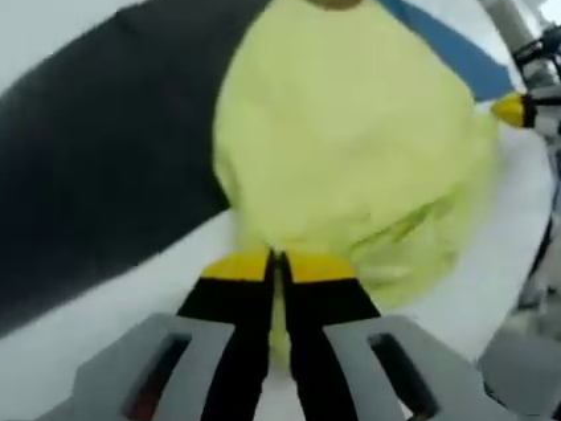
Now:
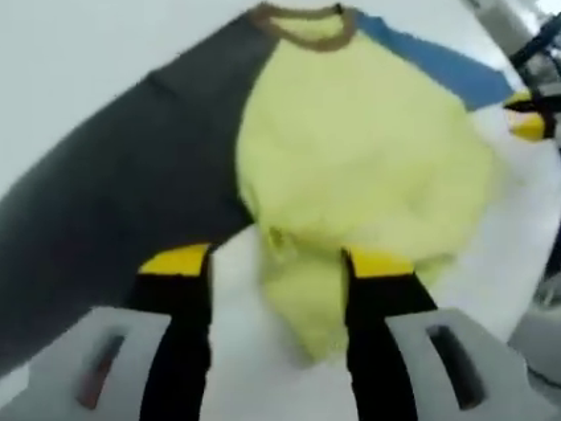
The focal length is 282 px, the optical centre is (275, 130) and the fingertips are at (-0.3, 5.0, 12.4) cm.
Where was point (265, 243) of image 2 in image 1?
[241, 235]
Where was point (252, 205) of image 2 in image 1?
[228, 186]
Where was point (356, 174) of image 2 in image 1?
[355, 157]
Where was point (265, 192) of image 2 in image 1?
[246, 171]
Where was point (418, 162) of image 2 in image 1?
[423, 151]
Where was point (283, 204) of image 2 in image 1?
[267, 188]
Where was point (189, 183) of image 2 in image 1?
[154, 151]
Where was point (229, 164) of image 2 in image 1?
[205, 132]
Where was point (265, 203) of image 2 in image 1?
[245, 185]
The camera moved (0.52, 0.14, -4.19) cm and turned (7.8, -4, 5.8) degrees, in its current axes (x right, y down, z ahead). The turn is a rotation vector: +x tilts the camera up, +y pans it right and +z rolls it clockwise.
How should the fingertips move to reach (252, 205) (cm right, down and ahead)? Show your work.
Same point in image 1: (228, 186)
Lens distortion: small
Without the rotation = (228, 186) rotated by (-7.8, 4, -5.8) degrees = (255, 230)
Shift in y = 230 − 205 = 25 px
Pixels from centre = 230 − 130 = 100 px
Depth = (focal length × move down − pixels from centre × move ahead) ÷ shift = (282 × 0.14 − 100 × (-4.19)) ÷ 25 = (39.48 − (-419)) ÷ 25 = 458.48 ÷ 25 = 18.3 cm
Right of the camera ≈ -1.6 cm
Down from the camera ≈ 5.0 cm
Offset = (right, down, depth) − fingertips = (-1.6, 5.0, 18.3) − (-0.3, 5.0, 12.4) = (-1.3, 0.0, 5.9) cm
Between the fingers? no
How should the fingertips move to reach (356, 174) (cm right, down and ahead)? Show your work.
Same point in image 1: (355, 157)
Lens distortion: small
Without the rotation = (355, 157) rotated by (-7.8, 4, -5.8) degrees = (383, 188)
Shift in x = 383 − 356 = 27 px
Pixels from centre = 383 − 275 = 108 px
Depth = (focal length × move right − pixels from centre × move ahead) ÷ shift = (282 × 0.52 − 108 × (-4.19)) ÷ 27 = (146.64 − (-452.52)) ÷ 27 = 599.16 ÷ 27 = 22.2 cm
Right of the camera ≈ 6.6 cm
Down from the camera ≈ 3.5 cm
Offset = (right, down, depth) − fingertips = (6.6, 3.5, 22.2) − (-0.3, 5.0, 12.4) = (6.9, -1.5, 9.8) cm
Between the fingers? no
